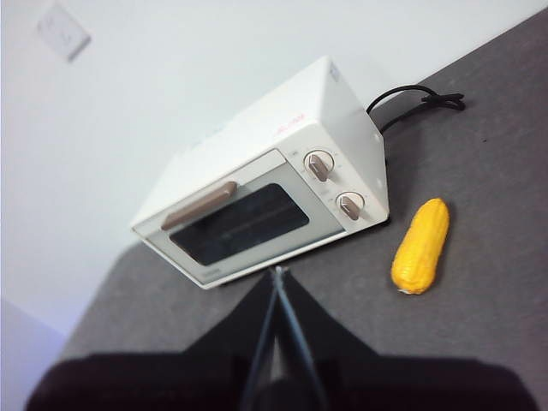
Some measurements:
I'm curious how wide the oven is. Answer: Something like 249 mm.
Which is farther away in this picture, the oven or the yellow fruit? Answer: The oven, it's more distant.
The oven length? Answer: Somewhere around 409 mm.
